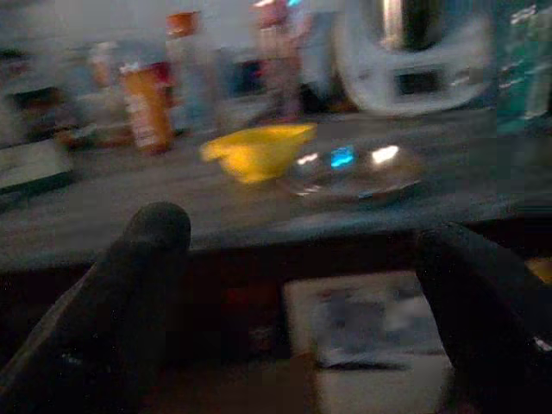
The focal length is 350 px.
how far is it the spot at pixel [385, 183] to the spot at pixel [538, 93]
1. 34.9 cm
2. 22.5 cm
1. 34.9 cm
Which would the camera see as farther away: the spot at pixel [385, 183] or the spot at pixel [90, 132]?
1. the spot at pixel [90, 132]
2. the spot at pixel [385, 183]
1. the spot at pixel [90, 132]
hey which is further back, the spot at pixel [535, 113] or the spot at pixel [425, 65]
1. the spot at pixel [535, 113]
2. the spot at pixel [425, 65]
2. the spot at pixel [425, 65]
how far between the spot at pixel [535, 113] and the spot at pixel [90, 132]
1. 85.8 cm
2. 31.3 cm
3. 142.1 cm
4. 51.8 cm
1. 85.8 cm
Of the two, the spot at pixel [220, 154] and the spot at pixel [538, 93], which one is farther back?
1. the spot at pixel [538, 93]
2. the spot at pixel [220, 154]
1. the spot at pixel [538, 93]
